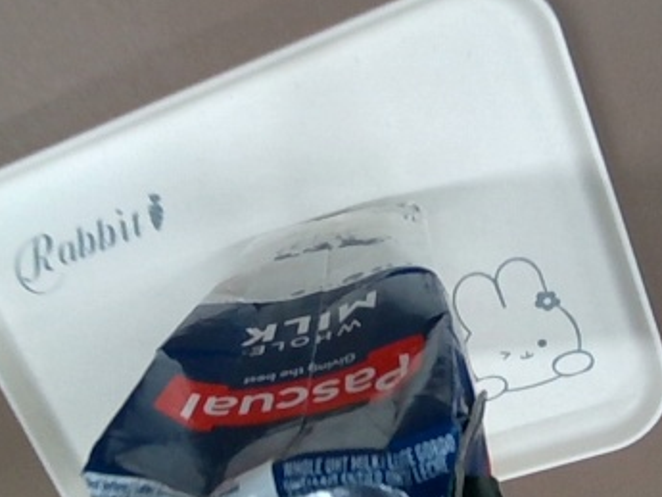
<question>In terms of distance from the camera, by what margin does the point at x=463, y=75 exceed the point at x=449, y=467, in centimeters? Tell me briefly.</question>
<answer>Estimated 17.9 centimeters.</answer>
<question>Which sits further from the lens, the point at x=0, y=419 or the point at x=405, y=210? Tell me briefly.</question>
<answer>The point at x=0, y=419 is the farther one.</answer>
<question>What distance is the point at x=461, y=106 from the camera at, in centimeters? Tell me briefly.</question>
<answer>30.5 centimeters or so.</answer>
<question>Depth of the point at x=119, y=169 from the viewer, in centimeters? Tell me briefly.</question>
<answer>It's roughly 33.9 centimeters from the lens.</answer>
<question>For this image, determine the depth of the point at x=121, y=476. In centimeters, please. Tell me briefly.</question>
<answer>Estimated at 12.2 centimeters.</answer>
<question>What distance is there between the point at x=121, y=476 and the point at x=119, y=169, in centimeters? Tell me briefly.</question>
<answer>Estimated: 23.7 centimeters.</answer>
